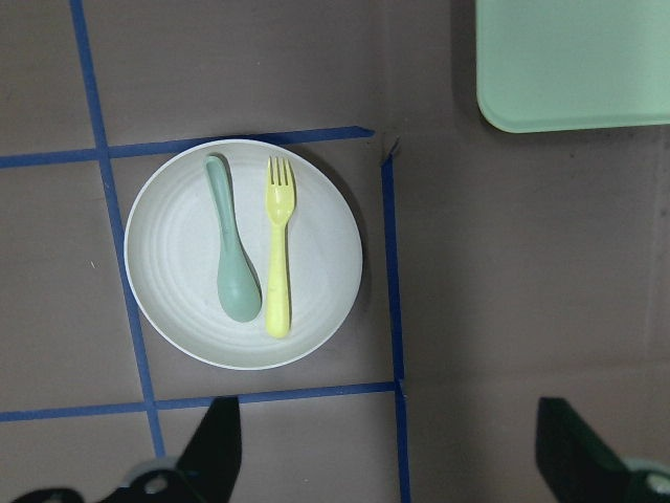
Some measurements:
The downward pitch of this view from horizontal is 75°.
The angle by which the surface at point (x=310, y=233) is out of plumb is 86°.
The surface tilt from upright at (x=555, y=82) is 89°.
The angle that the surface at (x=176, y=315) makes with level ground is 18°.
